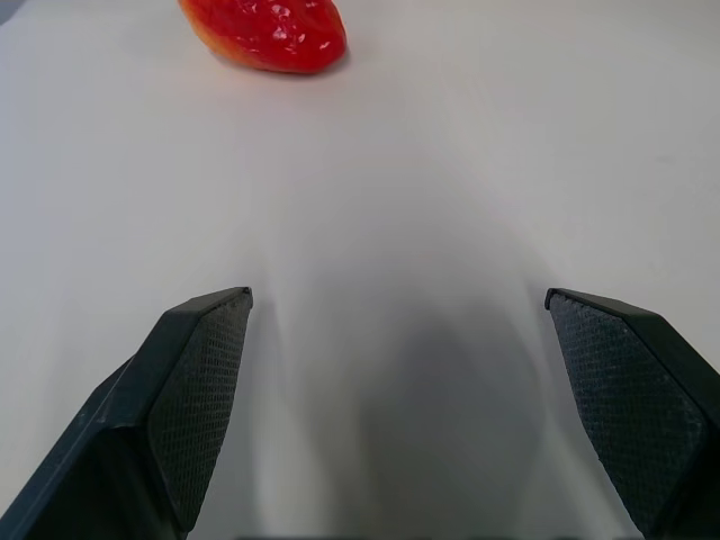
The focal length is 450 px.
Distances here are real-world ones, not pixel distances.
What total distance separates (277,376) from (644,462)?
0.247 feet

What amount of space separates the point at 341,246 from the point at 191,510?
0.08m

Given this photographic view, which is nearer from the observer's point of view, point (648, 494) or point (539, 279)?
point (648, 494)

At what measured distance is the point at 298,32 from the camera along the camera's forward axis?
17.2cm

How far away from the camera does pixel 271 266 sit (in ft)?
0.41

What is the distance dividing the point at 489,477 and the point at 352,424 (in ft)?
0.10

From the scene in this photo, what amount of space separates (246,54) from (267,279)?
10.7 centimetres

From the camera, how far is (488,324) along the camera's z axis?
0.376ft

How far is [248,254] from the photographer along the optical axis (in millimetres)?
129

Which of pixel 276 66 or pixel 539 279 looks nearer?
pixel 539 279

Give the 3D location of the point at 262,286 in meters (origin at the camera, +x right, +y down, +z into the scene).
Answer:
(-0.027, 0.004, 0.122)

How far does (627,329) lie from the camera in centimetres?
7.2

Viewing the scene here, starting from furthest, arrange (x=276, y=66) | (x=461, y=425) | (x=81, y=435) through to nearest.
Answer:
(x=276, y=66)
(x=461, y=425)
(x=81, y=435)

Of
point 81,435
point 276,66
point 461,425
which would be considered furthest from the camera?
point 276,66

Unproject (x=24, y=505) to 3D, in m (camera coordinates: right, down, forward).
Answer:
(-0.040, 0.028, 0.052)

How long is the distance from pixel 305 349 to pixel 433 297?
0.04 meters

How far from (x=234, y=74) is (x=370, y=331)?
0.465 feet

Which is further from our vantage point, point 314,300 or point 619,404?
point 314,300

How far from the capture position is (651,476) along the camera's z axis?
0.214ft

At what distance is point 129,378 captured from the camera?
63 millimetres

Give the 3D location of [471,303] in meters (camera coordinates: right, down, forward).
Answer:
(0.030, 0.008, 0.119)

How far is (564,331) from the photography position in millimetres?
93

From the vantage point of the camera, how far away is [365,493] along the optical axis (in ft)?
0.30
